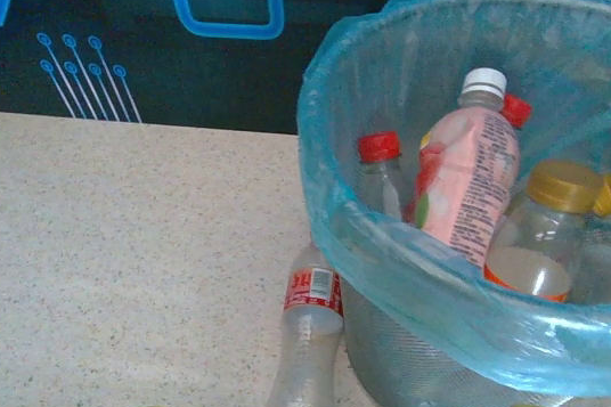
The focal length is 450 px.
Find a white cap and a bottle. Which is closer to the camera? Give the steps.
White cap: at (485, 79), depth ≈ 31.4 cm
Bottle: at (300, 406), depth ≈ 37.6 cm
Comparison: 31.4 < 37.6
Closer to the camera: white cap
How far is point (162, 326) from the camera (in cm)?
48.3
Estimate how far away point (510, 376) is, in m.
0.195
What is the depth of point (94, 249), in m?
0.544
